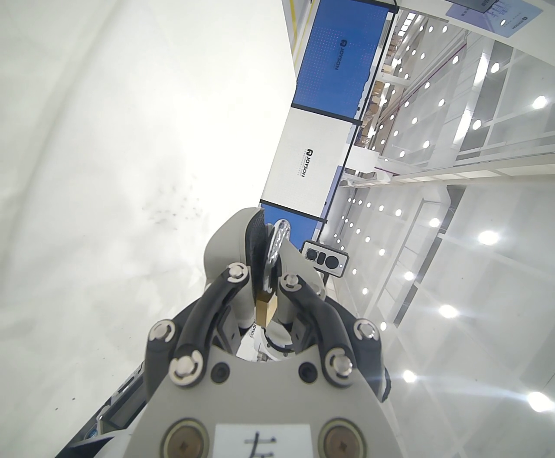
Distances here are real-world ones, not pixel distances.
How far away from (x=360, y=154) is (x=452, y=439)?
9.540 meters

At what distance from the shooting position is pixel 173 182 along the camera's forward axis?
223mm

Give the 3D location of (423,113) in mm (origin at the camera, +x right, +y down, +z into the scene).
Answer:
(6527, -4882, 8382)

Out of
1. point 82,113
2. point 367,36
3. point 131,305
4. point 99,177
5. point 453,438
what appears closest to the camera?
point 82,113

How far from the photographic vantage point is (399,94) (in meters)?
10.016

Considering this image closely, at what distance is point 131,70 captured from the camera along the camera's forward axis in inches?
5.17

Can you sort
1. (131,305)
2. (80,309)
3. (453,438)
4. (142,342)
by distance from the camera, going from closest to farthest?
1. (80,309)
2. (131,305)
3. (142,342)
4. (453,438)

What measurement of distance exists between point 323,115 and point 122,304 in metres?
2.905

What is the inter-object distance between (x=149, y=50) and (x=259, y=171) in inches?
16.50

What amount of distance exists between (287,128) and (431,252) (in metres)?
7.559

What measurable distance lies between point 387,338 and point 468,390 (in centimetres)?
305.1

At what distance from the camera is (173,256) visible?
11.12 inches

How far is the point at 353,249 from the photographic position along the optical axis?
36.639 ft

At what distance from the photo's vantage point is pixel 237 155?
0.363 m

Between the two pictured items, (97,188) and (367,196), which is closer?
(97,188)

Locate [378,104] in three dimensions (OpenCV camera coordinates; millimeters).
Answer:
(5805, -6648, 10764)

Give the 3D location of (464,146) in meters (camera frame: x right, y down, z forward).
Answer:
(6.383, -2.702, 6.395)

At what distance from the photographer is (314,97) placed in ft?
8.306

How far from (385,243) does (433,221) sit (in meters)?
2.298

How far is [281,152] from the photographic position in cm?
276.1

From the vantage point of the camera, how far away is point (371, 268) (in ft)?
31.624

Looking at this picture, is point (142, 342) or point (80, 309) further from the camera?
point (142, 342)

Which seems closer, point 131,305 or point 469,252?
point 131,305
